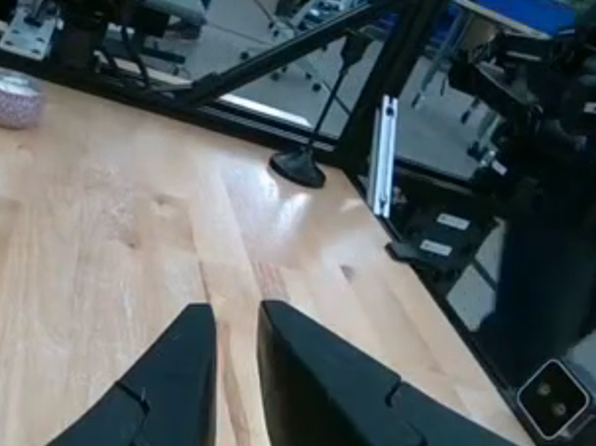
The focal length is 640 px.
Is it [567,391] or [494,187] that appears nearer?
[567,391]

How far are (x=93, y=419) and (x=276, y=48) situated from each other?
0.711 m

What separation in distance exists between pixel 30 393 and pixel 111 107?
0.446 meters

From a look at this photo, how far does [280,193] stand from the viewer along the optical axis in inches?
26.44

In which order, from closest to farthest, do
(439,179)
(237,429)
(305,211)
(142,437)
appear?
(142,437), (237,429), (305,211), (439,179)

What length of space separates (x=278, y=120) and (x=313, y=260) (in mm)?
314

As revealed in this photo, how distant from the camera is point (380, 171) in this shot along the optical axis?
76.7cm

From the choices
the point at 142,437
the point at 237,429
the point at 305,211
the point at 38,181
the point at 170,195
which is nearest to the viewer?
the point at 142,437

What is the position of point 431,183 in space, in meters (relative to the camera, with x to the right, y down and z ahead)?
(0.166, -0.051, 0.870)

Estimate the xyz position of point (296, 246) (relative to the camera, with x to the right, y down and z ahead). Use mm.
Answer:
(-4, 21, 579)

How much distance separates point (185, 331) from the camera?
91 mm

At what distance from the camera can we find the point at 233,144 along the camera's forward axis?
2.425ft

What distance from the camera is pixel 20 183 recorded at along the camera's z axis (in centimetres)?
46.2

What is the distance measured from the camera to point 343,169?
2.726ft

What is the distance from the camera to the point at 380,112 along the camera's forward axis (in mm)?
792

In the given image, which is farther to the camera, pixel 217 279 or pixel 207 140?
pixel 207 140

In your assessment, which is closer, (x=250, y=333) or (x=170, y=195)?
(x=250, y=333)

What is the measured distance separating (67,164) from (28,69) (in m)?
0.211

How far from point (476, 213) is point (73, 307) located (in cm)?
65.6

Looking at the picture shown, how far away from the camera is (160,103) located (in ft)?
2.385

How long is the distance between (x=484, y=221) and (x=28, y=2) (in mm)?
676

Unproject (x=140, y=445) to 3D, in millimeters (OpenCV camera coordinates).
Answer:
(-15, 21, 59)

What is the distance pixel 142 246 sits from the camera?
46.5 centimetres
